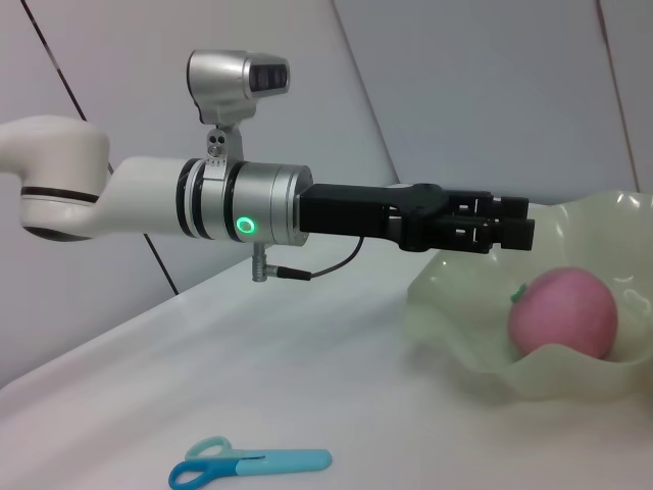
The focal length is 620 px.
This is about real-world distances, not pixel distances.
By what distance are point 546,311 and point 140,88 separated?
0.59m

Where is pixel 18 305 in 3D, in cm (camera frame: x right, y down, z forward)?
(-37.9, 7.1, 75.3)

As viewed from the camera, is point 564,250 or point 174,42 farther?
point 174,42

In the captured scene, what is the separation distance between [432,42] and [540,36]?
0.16 m

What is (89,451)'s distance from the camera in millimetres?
524

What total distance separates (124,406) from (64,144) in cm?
26.0

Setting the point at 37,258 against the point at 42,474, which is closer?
the point at 42,474

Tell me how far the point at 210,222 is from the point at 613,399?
0.897 feet

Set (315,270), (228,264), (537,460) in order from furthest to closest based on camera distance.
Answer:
(228,264) → (315,270) → (537,460)

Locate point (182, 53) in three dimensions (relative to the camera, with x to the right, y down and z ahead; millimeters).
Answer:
(-190, -243, 783)

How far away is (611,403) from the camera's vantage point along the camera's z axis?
1.176ft

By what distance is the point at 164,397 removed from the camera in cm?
56.4

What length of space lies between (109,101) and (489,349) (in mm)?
560

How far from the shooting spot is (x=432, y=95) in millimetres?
739

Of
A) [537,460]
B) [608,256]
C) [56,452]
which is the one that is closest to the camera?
[537,460]

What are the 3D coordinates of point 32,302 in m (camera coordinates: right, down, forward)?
(-0.366, 0.068, 0.759)

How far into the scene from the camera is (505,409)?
0.39 metres

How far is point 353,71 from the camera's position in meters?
0.87

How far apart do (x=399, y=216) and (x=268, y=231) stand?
0.292 feet

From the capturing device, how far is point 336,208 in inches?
15.81

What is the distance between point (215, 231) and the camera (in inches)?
16.68

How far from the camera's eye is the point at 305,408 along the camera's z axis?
0.47 m

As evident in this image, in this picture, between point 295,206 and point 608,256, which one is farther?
point 608,256
